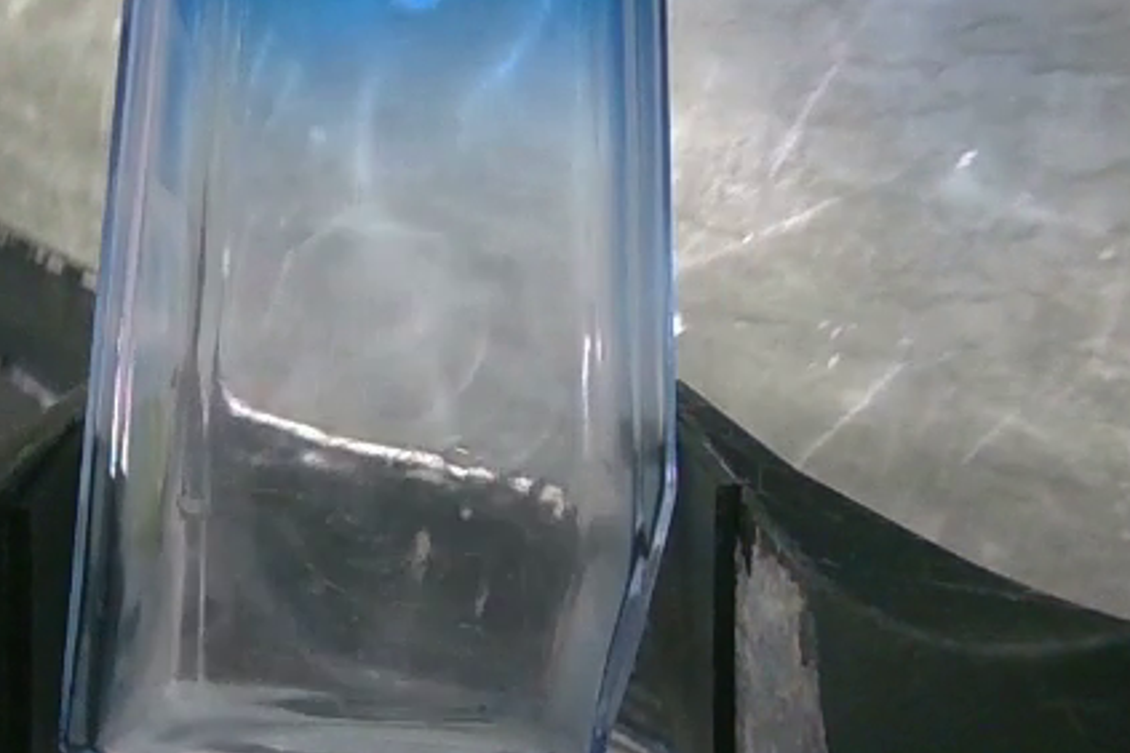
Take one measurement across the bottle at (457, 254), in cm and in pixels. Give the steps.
Physical size: about 5.7 cm
Edges: (104, 222), (671, 274)
Apparent size = sqrt((671 - 104)^2 + (274 - 222)^2) = 569 px
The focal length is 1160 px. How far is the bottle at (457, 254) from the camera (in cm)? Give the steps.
Distance from the camera = focal length * physical size / apparent size = 1160 * 5.7 / 569 = 11.6 cm
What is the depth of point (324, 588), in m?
0.108
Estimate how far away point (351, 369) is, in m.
0.111
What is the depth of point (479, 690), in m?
0.107
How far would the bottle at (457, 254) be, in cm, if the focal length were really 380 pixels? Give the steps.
Distance from the camera = focal length * physical size / apparent size = 380 * 5.7 / 569 = 3.8 cm
